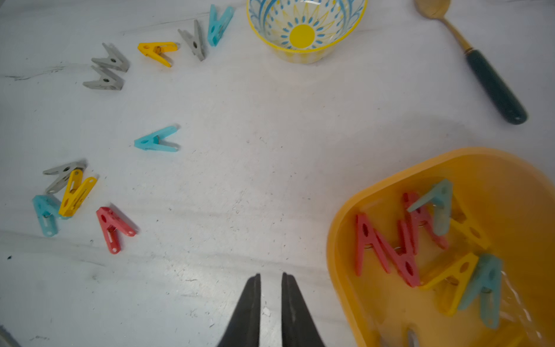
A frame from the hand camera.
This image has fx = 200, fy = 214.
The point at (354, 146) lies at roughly 23.0cm from the camera.
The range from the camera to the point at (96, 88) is 29.0cm.
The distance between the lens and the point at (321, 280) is 20.8cm.
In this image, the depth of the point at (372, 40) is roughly 25.0cm.
